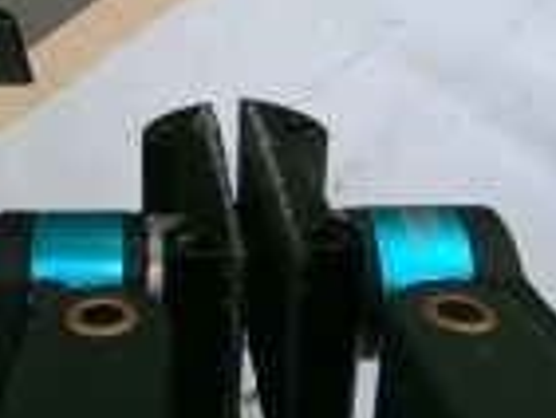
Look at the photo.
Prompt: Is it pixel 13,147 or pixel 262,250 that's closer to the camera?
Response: pixel 262,250

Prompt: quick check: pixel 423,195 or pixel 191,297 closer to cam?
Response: pixel 191,297

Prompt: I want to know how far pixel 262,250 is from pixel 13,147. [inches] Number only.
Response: 17.7

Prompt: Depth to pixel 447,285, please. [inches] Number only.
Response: 3.1

